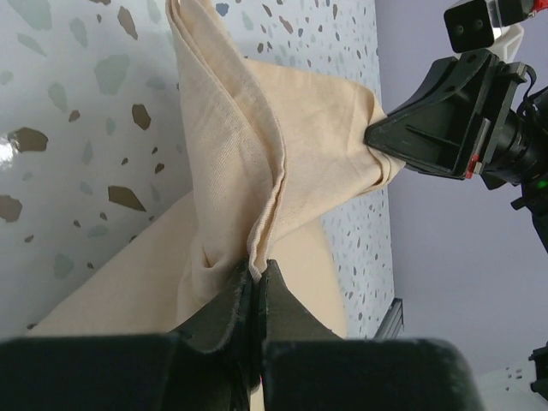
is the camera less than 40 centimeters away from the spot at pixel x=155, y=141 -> yep
